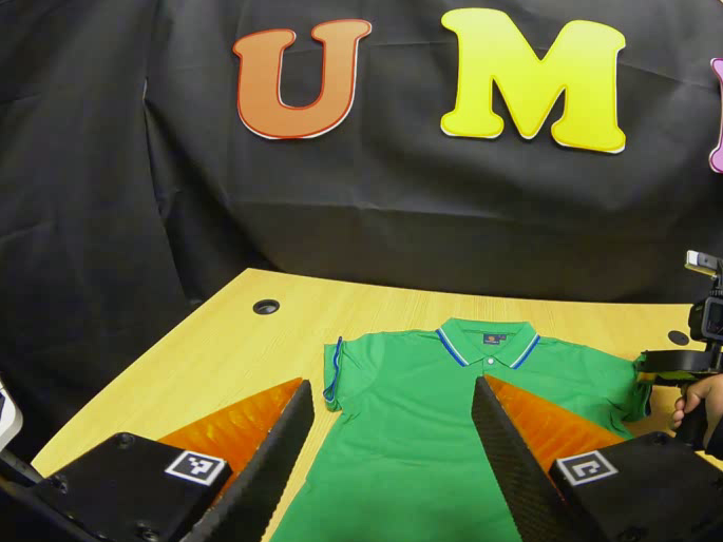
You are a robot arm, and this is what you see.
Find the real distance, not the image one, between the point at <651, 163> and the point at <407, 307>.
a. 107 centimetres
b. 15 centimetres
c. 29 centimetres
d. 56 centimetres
d.
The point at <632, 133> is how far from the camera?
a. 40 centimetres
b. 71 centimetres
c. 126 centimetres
a.
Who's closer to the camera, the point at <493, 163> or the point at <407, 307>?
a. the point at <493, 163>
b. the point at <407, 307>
a.
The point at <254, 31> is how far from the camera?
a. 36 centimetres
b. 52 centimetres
b.
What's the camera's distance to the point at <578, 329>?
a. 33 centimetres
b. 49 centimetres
b.
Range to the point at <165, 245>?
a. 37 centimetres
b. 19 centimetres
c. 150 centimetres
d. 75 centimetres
d.
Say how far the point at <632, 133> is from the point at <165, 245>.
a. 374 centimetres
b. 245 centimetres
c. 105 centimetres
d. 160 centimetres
c.
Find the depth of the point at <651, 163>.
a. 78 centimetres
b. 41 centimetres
b.
